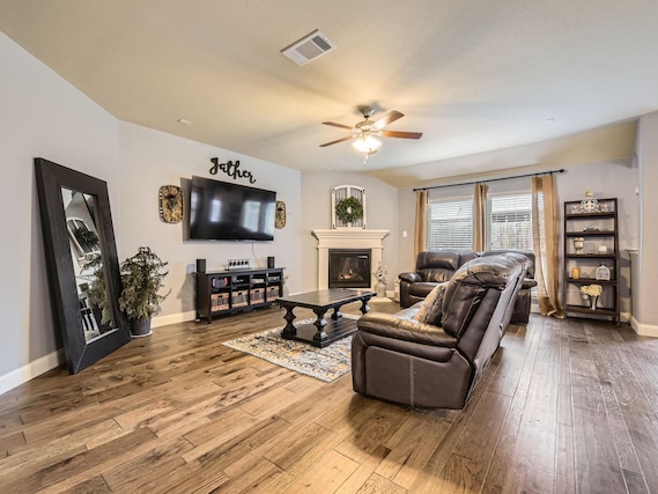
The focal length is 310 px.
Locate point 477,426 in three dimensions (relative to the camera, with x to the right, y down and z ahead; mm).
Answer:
(924, 1126, 1982)

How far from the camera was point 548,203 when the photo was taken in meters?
5.27

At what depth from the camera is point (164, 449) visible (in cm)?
166

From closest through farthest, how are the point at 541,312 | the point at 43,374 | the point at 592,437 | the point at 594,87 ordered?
the point at 592,437, the point at 43,374, the point at 594,87, the point at 541,312

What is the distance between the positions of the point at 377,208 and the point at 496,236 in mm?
2340

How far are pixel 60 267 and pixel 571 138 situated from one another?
6.43 m

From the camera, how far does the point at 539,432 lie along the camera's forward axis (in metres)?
1.93

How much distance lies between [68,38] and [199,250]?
9.56 ft

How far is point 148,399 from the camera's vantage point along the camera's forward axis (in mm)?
2189

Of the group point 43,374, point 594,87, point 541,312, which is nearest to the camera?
point 43,374

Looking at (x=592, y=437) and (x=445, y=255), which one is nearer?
(x=592, y=437)

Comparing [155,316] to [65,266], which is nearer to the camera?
[65,266]

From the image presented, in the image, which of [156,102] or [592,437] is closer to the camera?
[592,437]

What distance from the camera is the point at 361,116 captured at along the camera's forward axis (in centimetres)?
372

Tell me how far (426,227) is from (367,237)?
1251mm

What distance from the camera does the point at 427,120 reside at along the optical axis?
3.94m

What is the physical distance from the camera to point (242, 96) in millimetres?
3200

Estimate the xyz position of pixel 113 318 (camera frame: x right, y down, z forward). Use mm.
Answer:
(-2390, 794, 3296)

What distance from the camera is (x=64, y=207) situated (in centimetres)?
278

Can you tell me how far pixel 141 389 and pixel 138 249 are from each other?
87.5 inches

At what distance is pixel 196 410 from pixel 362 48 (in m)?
2.96

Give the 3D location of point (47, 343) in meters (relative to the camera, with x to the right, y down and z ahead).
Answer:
(-2.54, 0.86, 2.65)

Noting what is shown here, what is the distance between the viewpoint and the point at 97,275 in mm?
3159
